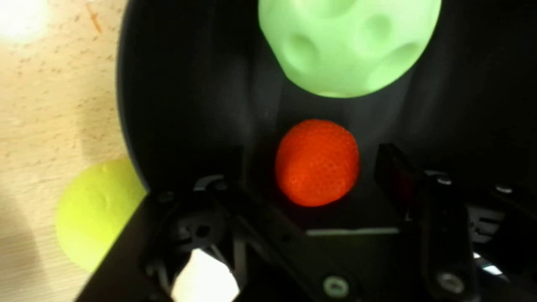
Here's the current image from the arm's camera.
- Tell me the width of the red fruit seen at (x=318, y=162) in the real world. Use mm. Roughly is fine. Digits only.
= 42
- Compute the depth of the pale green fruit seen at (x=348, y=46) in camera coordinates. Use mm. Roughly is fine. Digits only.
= 95
